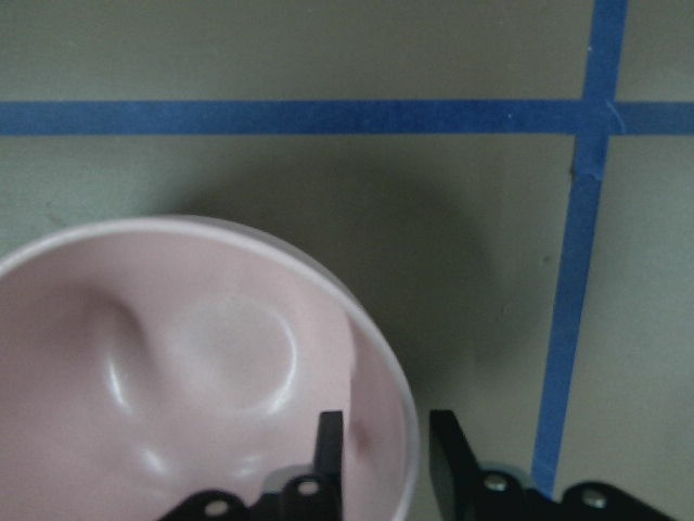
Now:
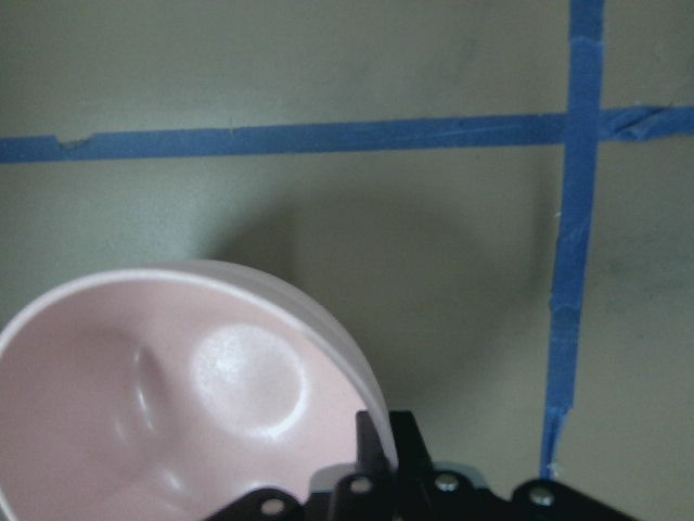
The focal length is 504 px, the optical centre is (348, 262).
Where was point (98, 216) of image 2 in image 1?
out of view
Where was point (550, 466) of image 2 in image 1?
out of view
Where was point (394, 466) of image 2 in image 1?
on the gripper
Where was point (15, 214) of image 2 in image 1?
out of view
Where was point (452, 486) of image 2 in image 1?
on the gripper
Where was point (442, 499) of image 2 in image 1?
on the gripper
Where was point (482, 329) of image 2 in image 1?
out of view
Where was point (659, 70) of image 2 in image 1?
out of view
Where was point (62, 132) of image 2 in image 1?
out of view
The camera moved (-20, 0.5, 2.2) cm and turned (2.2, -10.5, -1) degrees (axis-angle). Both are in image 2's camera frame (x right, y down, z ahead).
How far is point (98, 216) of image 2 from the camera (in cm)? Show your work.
Same point in image 1: out of view, so can't triangulate
Depth by eye: about 19.6 cm
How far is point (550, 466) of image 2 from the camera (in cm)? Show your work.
Same point in image 1: out of view, so can't triangulate
Depth by eye: about 19.3 cm
